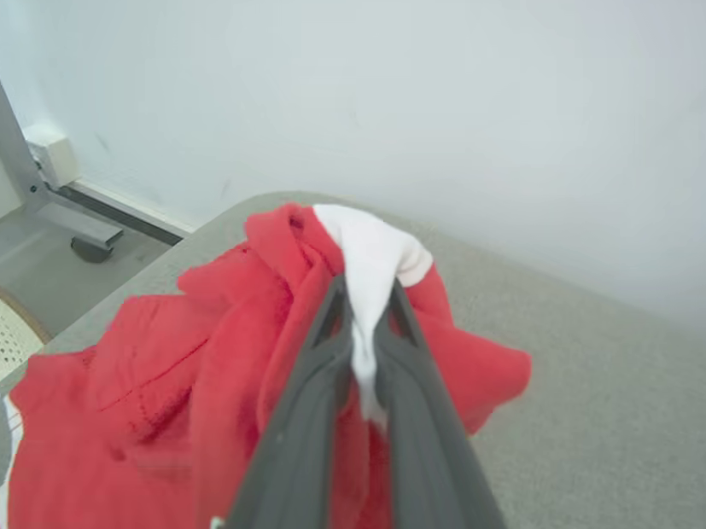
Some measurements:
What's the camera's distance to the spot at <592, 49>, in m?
Approximately 0.354m.

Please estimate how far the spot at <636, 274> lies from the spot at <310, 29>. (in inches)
Approximately 17.4in.

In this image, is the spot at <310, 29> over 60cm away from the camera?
No.

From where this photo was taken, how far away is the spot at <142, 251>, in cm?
Approximately 80.3cm.

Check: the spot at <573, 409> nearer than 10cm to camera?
No.

